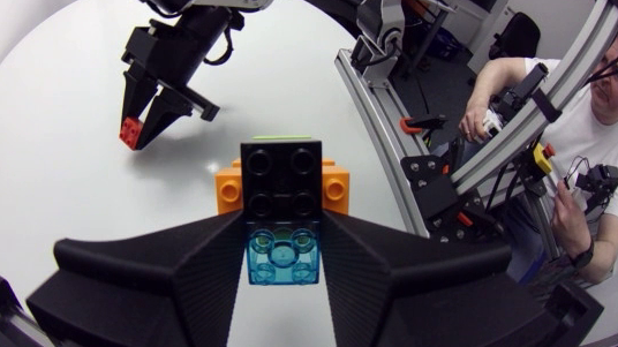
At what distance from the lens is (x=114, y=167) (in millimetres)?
278

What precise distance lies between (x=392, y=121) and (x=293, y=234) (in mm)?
360

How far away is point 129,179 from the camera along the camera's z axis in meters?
0.279

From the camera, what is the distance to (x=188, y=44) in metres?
0.234

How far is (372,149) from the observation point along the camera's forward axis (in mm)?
428

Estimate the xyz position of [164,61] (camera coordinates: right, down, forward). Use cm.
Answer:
(-14.4, -11.1, 21.6)

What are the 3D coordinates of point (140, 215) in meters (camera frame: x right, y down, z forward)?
(-0.199, 0.055, 0.264)

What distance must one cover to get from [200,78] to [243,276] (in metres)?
0.323

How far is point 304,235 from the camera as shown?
0.359 ft

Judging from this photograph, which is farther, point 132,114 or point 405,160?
point 405,160

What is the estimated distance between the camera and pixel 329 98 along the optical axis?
1.510 ft

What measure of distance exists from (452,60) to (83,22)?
3315 millimetres

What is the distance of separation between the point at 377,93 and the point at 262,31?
29.7cm

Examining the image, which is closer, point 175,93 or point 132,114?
point 175,93

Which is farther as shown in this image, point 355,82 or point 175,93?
point 355,82

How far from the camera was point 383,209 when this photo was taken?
1.224 feet

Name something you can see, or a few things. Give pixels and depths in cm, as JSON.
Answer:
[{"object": "black brick", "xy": [283, 176], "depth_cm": 10.7}, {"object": "translucent blue brick", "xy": [283, 253], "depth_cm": 11.0}]

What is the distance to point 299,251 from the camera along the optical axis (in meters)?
0.110
